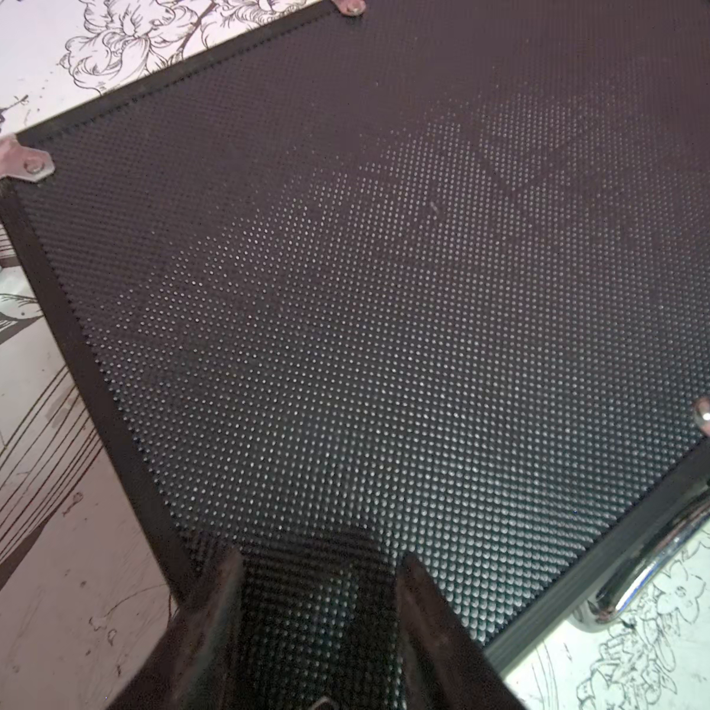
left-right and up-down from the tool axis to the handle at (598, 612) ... Right: 108 millimetres, then down: 68 millimetres.
